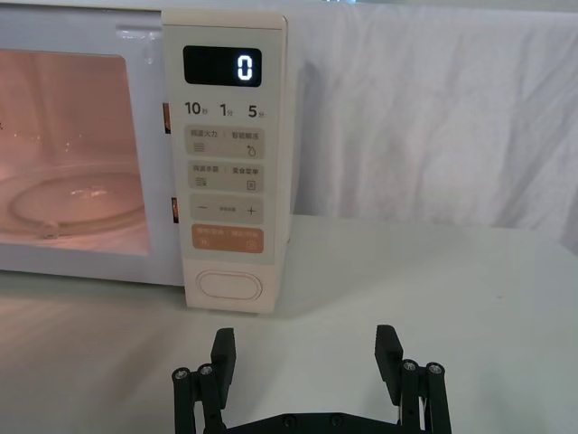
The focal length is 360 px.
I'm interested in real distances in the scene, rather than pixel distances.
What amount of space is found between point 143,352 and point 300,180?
0.402 m

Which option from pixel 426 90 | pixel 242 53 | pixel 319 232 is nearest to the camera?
pixel 242 53

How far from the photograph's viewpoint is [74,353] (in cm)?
28.2

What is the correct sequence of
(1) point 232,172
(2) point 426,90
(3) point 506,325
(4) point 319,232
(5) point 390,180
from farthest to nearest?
1. (5) point 390,180
2. (2) point 426,90
3. (4) point 319,232
4. (3) point 506,325
5. (1) point 232,172

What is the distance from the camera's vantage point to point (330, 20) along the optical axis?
0.514 metres

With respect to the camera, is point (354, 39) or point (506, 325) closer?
point (506, 325)

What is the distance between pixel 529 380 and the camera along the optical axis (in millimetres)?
284

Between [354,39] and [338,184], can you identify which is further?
[338,184]

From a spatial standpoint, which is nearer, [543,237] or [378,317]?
[378,317]

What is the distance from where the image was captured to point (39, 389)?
0.253 meters

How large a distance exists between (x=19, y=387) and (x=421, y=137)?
0.576 m

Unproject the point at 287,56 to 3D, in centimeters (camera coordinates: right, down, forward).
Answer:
(0.0, -10.9, 23.7)

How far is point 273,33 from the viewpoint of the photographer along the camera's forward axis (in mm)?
225

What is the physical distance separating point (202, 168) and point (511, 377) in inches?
11.65

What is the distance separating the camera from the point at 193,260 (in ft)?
0.984

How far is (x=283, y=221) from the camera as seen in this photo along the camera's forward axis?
303 millimetres

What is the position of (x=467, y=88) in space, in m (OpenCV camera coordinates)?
(0.272, -0.199, 0.536)

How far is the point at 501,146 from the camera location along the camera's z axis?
1.851 ft

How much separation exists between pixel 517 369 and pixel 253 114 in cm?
29.6

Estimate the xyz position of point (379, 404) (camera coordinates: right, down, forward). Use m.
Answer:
(0.067, 0.135, 0.258)

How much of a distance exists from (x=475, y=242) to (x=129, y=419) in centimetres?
46.2

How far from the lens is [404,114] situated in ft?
1.840

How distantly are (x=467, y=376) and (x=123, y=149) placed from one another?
1.781 feet
